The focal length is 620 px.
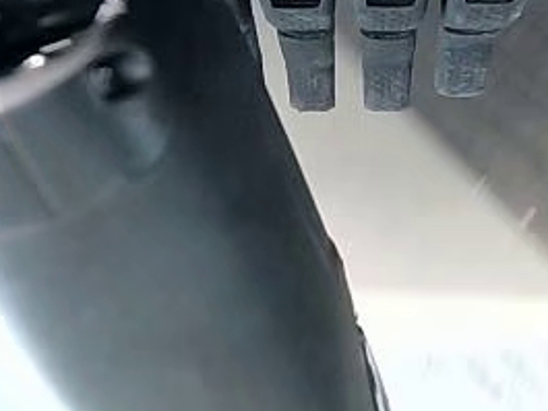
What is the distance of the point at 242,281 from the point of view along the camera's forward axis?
0.195ft

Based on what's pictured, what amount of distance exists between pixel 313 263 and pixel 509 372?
71.1 centimetres

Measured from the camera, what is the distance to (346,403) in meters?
0.074

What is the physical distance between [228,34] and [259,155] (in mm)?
12

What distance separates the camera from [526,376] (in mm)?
684

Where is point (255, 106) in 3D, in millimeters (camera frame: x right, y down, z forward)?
(-2, -9, 59)

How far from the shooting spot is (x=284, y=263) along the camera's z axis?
6.2 cm

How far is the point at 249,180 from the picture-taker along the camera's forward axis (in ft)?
0.189

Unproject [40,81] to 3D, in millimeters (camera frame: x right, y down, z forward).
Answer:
(-16, -9, 45)

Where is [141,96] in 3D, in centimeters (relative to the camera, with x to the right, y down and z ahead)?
(-1.0, -0.8, 4.8)

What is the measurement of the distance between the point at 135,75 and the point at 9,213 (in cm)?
1.5

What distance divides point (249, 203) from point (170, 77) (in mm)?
14

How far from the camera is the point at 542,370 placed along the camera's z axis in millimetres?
671

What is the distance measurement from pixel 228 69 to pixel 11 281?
0.083 feet

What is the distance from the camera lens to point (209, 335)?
61 mm

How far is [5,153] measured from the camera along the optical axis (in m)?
0.048

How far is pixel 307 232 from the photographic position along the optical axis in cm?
6.6
